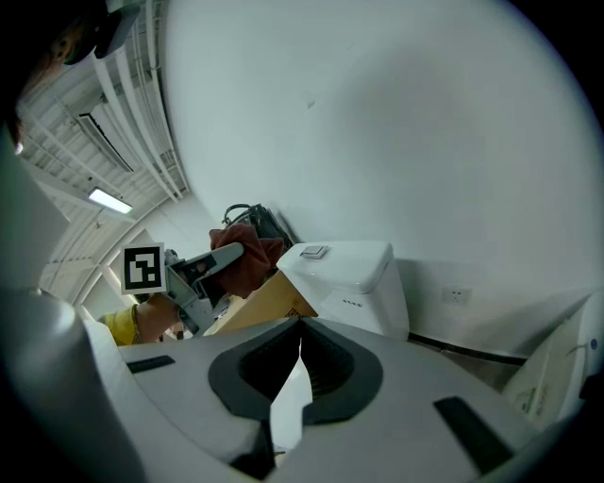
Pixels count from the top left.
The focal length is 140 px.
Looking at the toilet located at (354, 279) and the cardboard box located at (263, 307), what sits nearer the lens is the toilet.
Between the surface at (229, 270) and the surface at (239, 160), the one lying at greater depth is the surface at (239, 160).
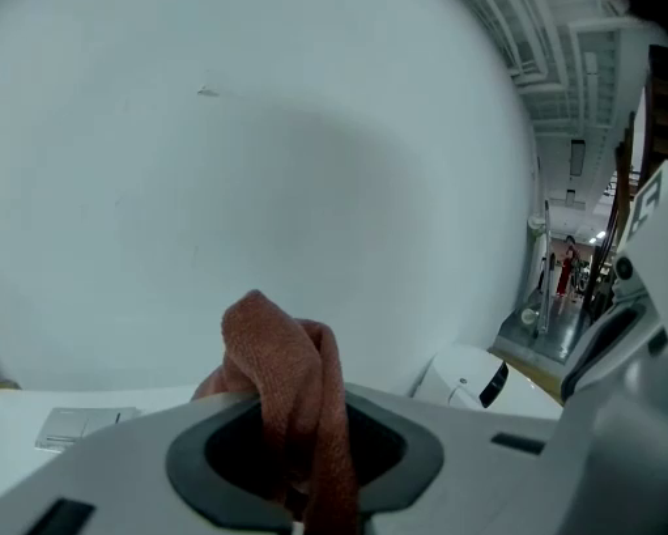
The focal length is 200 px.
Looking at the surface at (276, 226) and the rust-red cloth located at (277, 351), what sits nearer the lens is the rust-red cloth located at (277, 351).
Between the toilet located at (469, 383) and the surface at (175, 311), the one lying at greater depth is the toilet located at (469, 383).
